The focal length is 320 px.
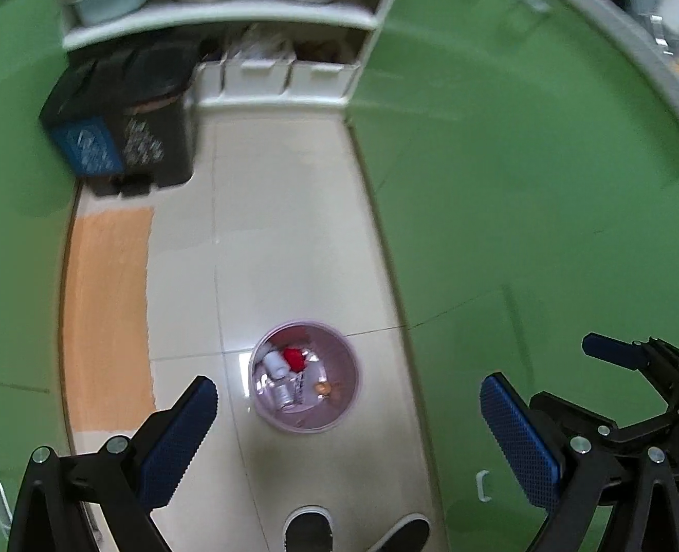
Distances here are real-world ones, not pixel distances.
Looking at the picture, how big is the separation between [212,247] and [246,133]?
432mm

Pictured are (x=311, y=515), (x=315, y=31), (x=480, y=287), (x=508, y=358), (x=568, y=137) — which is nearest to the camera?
(x=568, y=137)

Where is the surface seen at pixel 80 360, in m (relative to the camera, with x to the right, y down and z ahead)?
(-0.665, 0.205, 0.585)

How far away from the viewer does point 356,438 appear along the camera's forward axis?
701 millimetres

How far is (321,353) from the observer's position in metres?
0.68

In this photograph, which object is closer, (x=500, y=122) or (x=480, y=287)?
(x=500, y=122)

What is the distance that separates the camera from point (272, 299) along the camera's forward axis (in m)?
0.78

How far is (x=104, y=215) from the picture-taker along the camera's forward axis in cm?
72.9

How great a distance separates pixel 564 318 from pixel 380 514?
0.66 metres

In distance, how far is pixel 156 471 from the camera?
61 mm

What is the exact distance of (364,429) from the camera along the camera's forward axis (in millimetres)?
713

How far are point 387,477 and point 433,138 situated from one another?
2.635 feet

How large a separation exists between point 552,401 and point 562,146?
1.108ft

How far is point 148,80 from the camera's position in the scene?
50.2cm

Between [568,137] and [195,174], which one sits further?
[195,174]

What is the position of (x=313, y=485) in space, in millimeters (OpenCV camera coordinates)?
(-64, 501, 633)

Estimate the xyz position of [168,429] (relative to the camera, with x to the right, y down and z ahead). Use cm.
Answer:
(-4.9, 4.3, 7.2)

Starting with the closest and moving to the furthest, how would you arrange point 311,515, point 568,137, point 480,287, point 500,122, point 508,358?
point 568,137 → point 500,122 → point 508,358 → point 480,287 → point 311,515

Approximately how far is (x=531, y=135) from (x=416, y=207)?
1.152 ft

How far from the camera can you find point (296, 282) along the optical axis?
0.81 metres

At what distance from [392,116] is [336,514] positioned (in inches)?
39.72

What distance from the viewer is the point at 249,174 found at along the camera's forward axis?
2.921 feet

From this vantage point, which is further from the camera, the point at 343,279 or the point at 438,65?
the point at 343,279
